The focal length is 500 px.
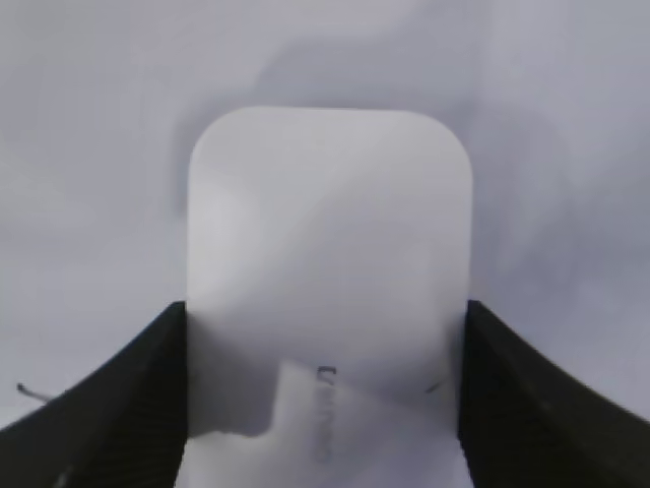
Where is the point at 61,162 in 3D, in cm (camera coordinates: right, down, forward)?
(-6.9, -1.6, 13.0)

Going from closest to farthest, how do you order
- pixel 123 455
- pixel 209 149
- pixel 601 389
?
pixel 123 455
pixel 209 149
pixel 601 389

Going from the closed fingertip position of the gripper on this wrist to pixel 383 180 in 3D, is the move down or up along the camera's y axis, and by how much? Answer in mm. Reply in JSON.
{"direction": "up", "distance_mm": 35}

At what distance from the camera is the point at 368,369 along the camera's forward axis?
0.109m

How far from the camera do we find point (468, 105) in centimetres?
13.8

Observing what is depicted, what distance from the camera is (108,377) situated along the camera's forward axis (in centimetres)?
8.3

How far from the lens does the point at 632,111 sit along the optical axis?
0.472 ft

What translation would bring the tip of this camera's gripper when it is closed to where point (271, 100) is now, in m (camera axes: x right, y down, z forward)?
(-0.013, -0.058, 0.010)

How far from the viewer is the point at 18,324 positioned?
13.7 centimetres

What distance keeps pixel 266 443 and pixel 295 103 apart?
0.274ft

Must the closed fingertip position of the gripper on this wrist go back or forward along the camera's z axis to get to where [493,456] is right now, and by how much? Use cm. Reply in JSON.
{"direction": "back", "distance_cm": 3.0}

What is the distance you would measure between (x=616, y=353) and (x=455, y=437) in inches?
3.19

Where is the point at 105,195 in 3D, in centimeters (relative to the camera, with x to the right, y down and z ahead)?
(-5.9, -0.8, 13.2)

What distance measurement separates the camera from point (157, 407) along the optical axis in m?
0.088

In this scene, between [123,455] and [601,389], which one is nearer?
[123,455]

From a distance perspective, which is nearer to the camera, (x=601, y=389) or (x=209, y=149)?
(x=209, y=149)

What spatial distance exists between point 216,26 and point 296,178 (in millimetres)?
50

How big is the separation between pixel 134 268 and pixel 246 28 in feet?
0.230

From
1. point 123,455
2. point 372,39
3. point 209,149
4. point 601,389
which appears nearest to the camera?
point 123,455

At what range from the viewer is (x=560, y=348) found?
15.8cm

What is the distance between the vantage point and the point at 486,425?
0.308ft

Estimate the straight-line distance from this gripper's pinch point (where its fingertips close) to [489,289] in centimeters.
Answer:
5.8

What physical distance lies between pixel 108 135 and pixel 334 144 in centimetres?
6.3

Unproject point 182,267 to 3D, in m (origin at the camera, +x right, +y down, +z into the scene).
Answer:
(-0.040, 0.012, 0.137)

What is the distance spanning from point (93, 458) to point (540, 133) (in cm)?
13.2

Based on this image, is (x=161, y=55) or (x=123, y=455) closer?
(x=123, y=455)

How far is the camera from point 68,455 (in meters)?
0.063
